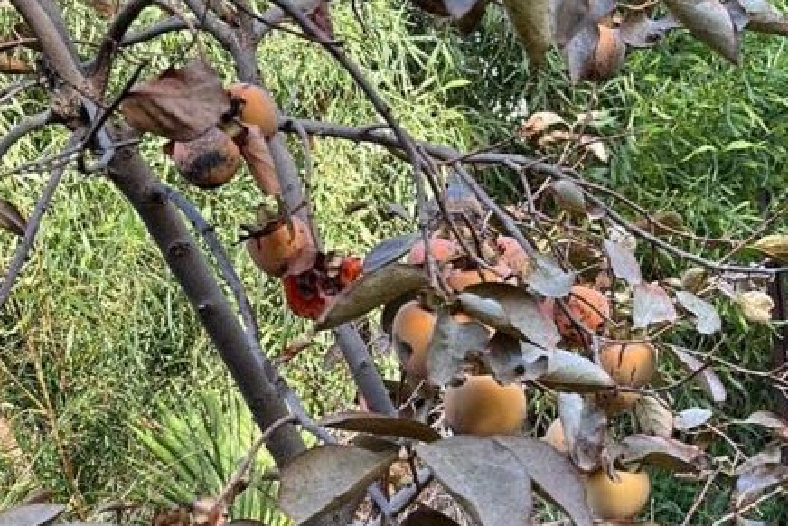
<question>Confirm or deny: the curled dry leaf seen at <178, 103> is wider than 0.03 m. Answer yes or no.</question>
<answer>Yes.</answer>
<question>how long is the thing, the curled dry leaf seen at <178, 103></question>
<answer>0.08 m.</answer>
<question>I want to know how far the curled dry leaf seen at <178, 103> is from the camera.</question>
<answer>1.75 m.</answer>
